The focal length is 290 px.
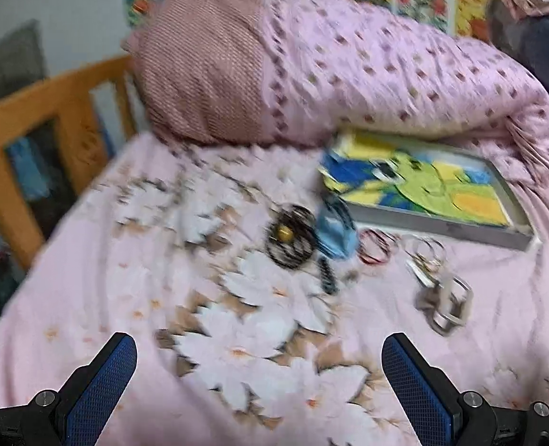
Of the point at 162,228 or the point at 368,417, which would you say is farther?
the point at 162,228

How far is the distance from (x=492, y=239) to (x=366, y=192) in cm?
21.4

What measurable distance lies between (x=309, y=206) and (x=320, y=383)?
25.7 centimetres

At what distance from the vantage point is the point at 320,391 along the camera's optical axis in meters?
0.205

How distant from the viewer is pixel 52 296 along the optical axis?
0.799 ft

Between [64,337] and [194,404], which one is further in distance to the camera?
[64,337]

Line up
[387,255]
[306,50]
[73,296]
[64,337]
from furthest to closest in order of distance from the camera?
[306,50] > [387,255] > [73,296] > [64,337]

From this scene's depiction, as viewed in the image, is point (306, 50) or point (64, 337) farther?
point (306, 50)

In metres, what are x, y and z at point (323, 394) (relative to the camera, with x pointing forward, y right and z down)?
(0.203, 0.041, 0.135)

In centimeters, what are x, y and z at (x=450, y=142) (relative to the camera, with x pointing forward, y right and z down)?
(54.3, 38.4, -18.4)

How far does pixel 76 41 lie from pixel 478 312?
1.540 metres

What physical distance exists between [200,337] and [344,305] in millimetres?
143

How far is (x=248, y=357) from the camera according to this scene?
0.233 metres

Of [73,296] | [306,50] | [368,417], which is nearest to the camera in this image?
[368,417]

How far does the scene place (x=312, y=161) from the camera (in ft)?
1.731

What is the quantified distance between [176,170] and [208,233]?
176 millimetres

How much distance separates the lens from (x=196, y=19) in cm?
46.7

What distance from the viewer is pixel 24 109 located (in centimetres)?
25.6

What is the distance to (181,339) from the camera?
0.241 metres

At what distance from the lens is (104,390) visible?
0.233 feet

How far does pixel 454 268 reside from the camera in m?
0.317

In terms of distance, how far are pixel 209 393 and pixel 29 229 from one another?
30.9cm

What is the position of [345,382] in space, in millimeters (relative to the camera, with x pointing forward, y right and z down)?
(210, 60, 130)
